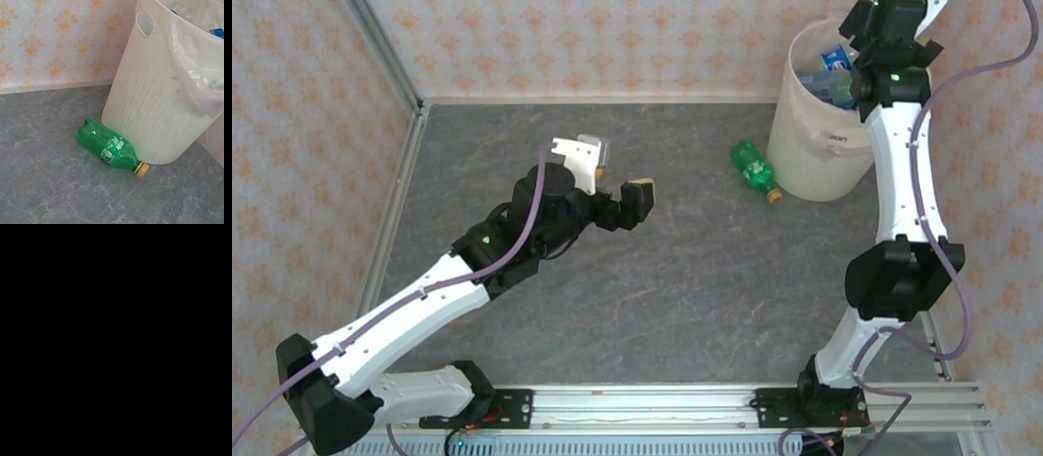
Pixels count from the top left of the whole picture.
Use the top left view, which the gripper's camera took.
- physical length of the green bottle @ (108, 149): 15.5 centimeters
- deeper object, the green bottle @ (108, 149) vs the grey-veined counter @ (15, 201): the green bottle
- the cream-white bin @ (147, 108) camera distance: 49.2 centimeters
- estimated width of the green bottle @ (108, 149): 6.3 centimeters
